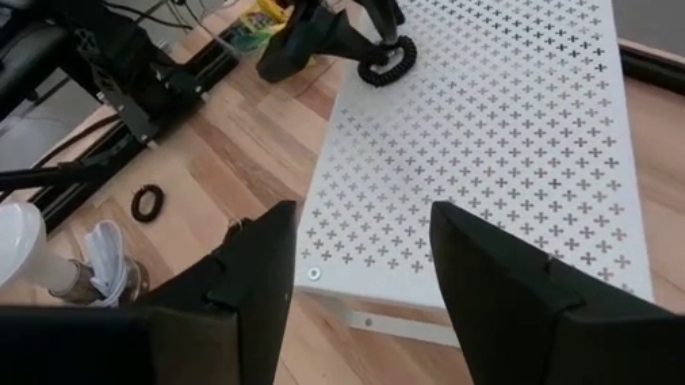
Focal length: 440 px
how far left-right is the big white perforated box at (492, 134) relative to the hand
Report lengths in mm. 113 millimeters right.
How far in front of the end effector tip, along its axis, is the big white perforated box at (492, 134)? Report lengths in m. 0.207 meters.
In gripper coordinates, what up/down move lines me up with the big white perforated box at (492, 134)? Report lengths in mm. 51 millimeters down.
